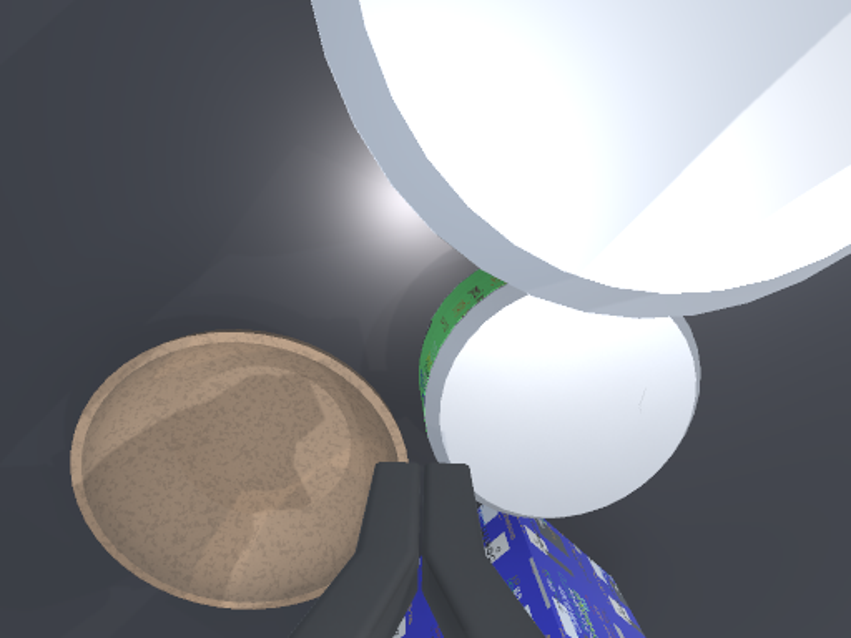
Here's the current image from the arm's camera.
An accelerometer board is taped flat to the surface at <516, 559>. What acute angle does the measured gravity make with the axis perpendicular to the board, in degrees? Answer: 90
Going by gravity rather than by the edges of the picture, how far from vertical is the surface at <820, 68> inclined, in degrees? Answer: 90
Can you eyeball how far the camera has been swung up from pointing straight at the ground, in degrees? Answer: 19
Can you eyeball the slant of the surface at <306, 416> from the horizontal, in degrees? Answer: 0
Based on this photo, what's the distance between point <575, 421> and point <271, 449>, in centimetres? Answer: 10
